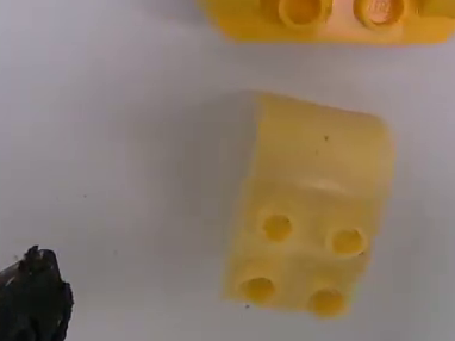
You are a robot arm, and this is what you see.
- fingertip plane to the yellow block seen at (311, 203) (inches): 0.4
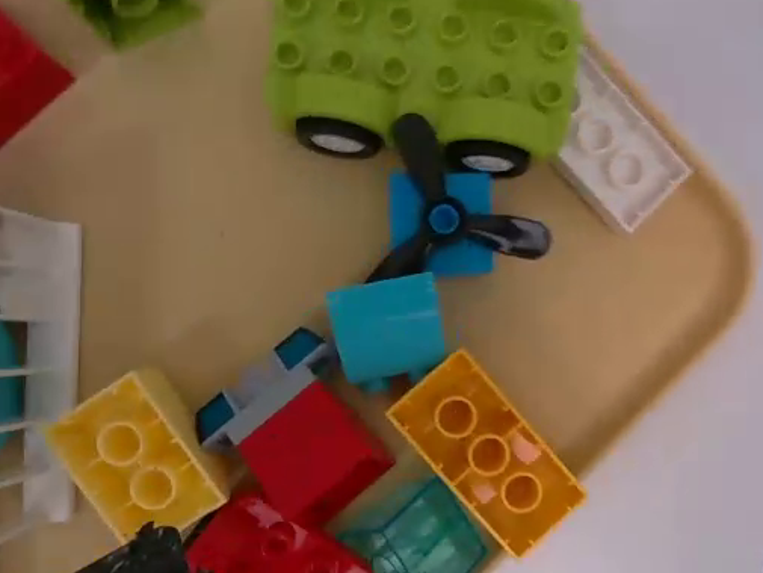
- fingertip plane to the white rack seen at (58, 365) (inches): 3.8
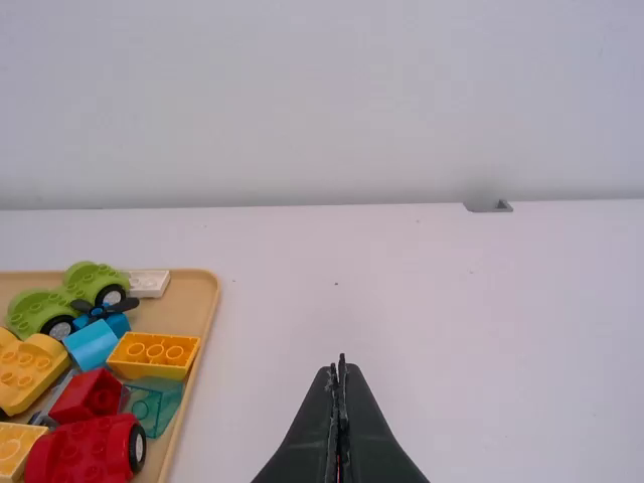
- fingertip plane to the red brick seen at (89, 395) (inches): 4.8
